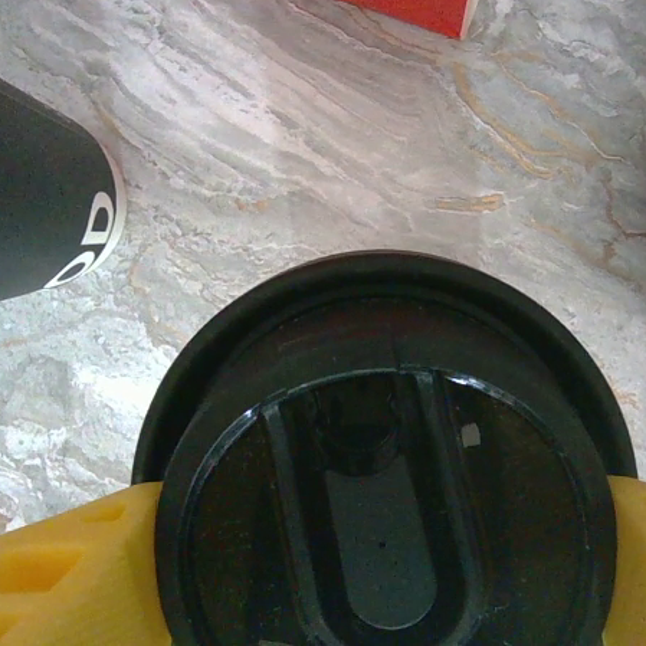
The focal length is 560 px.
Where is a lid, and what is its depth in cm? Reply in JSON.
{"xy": [386, 476], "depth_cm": 8.1}
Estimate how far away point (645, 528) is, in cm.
7.4
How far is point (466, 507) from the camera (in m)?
0.080
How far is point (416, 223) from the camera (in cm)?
20.7
